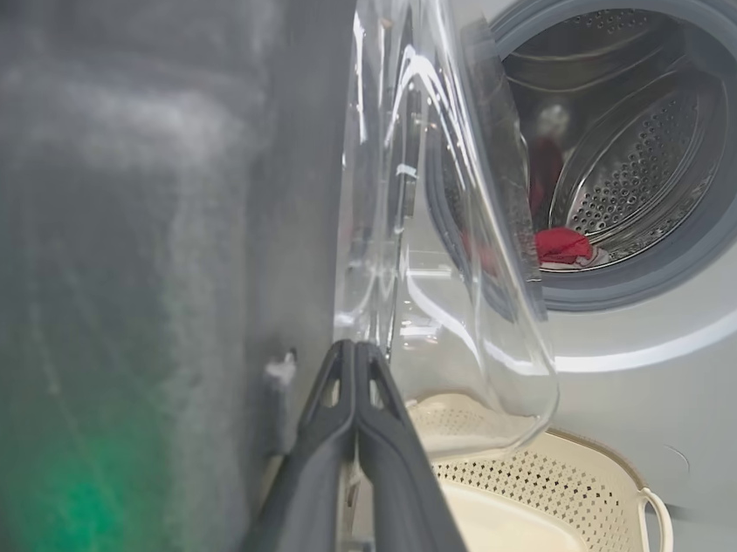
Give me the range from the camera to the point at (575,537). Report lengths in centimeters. Roughly 51.9 centimeters.
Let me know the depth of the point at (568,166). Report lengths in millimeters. Roughly 664 millimeters.
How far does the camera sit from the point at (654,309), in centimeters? It's 45.7 centimeters away.
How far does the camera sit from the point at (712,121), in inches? Depth: 16.3 inches.
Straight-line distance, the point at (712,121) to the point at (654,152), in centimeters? Estimated: 19.6 centimeters.
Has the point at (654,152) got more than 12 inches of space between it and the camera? Yes.
